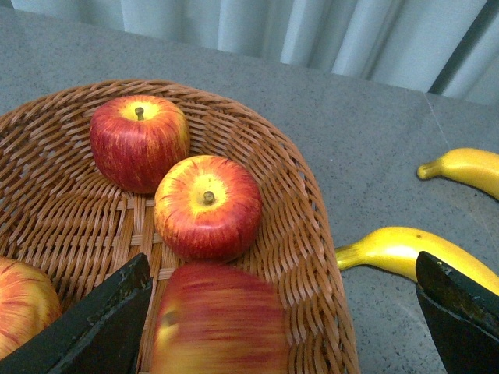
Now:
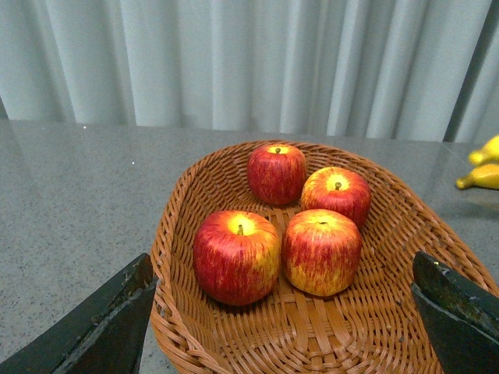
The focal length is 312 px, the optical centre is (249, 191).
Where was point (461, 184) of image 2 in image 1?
[423, 173]
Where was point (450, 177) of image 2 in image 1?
[415, 155]
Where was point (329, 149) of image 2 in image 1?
[238, 111]
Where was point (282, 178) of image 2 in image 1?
[133, 164]
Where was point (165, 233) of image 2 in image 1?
out of view
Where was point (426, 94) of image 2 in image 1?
[423, 24]
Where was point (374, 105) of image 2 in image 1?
[350, 29]
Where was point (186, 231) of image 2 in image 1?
out of view
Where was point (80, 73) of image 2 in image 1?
out of view
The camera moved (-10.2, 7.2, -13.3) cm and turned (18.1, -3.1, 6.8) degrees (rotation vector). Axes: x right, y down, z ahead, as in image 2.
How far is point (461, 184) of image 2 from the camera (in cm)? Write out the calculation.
Same point in image 1: (423, 173)
Lens distortion: small
With the camera's turn undone = (423, 173) rotated by (-18.1, 3.1, -6.8) degrees = (453, 251)
Shift in y = 251 - 184 = 67 px
Pixels from centre = 251 - 191 = 60 px
Depth = (focal length × move down - pixels from centre × move ahead) / shift = (312 × 7.2 - 60 × (-13.3)) / 67 = (2246.4 - (-798)) / 67 = 3044.4 / 67 = 45.4 cm
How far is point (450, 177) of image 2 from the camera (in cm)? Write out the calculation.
Same point in image 1: (415, 155)
Lens distortion: small
With the camera's turn undone = (415, 155) rotated by (-18.1, 3.1, -6.8) degrees = (438, 233)
Shift in y = 233 - 177 = 56 px
Pixels from centre = 233 - 191 = 42 px
Depth = (focal length × move down - pixels from centre × move ahead) / shift = (312 × 7.2 - 42 × (-13.3)) / 56 = (2246.4 - (-558.6)) / 56 = 2805 / 56 = 50.1 cm
